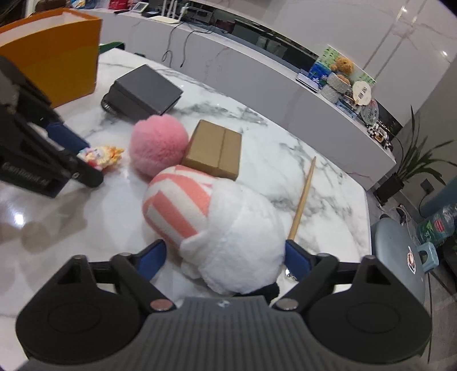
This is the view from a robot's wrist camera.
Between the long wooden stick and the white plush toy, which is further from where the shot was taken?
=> the long wooden stick
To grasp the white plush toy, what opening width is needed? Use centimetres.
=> 9.9 centimetres
